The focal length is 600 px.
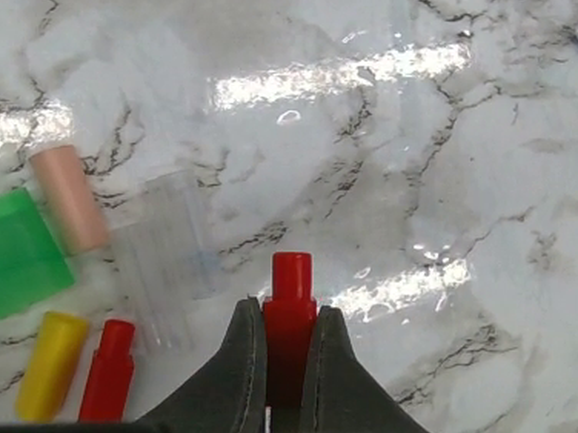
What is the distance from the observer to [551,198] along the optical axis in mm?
234

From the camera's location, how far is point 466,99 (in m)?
0.221

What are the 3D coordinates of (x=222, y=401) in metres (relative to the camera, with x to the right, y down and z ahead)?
(-0.010, 0.027, 0.087)

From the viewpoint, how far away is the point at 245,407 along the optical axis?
0.085m

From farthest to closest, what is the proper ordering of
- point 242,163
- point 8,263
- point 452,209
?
point 452,209, point 242,163, point 8,263

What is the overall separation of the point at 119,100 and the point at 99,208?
0.033 metres

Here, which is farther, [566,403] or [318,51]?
[566,403]

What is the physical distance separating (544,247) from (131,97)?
0.164 metres

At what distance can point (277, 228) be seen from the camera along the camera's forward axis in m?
0.202

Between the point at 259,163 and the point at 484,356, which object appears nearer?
the point at 259,163

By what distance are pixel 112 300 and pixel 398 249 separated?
99 mm

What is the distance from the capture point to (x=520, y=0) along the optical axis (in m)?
0.227

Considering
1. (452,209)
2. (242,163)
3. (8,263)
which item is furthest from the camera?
(452,209)

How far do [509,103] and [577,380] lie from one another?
11.8 centimetres

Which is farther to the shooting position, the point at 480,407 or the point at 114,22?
the point at 480,407

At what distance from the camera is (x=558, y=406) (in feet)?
0.784

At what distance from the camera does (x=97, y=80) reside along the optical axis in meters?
0.184

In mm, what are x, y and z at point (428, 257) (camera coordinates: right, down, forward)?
(51, 15, 219)

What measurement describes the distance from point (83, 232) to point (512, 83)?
16.2 centimetres

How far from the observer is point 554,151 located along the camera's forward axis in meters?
0.234

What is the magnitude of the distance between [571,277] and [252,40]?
15.6 centimetres

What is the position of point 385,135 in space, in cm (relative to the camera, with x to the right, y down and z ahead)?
(3.4, -2.8, 21.2)

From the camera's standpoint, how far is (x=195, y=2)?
7.56 inches
